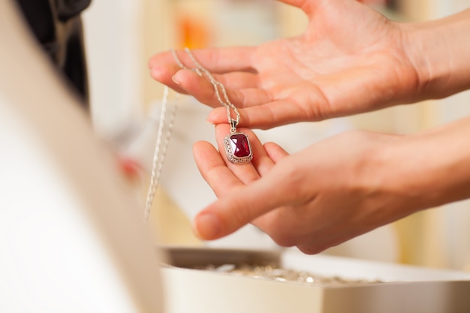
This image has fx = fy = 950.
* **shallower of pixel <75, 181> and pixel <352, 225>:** Pixel <75, 181>.
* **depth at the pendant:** 61.1 cm.
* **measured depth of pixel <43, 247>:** 39.1 cm.
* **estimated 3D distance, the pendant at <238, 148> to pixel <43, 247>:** 23.8 cm.
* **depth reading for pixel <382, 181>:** 51.8 cm.
